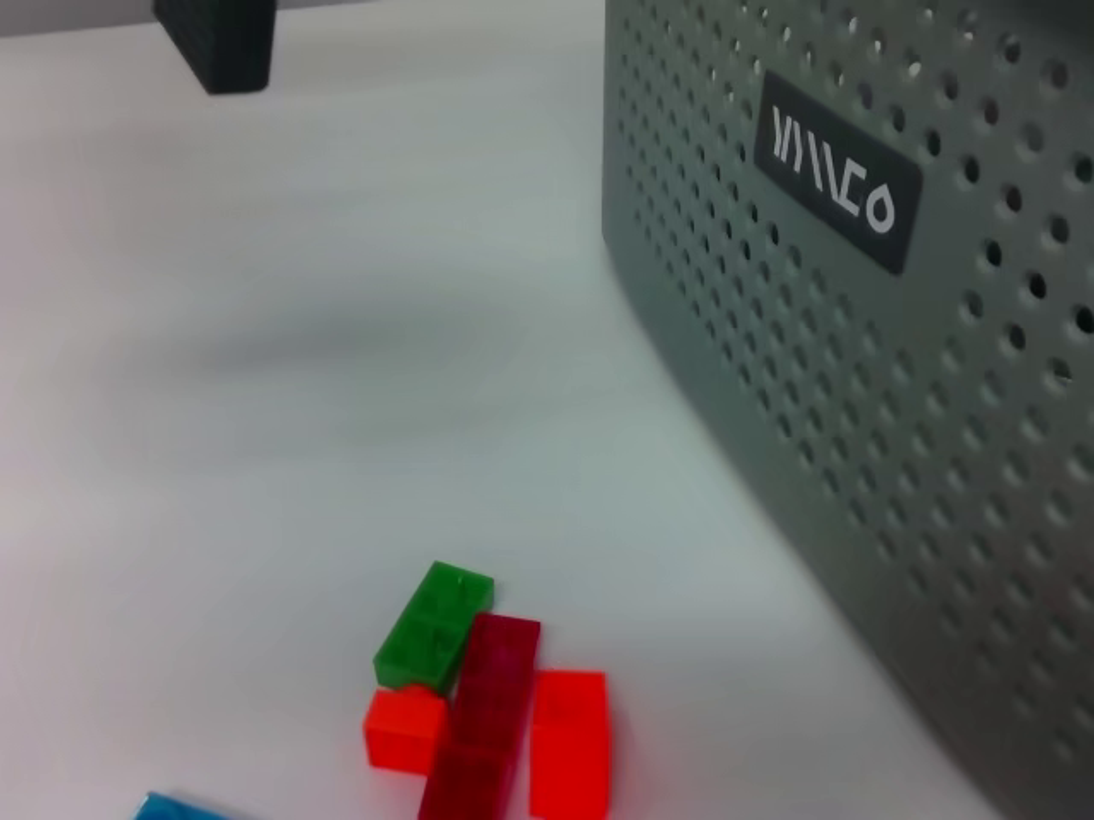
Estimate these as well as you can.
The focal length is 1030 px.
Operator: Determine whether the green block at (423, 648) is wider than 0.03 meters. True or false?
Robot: false
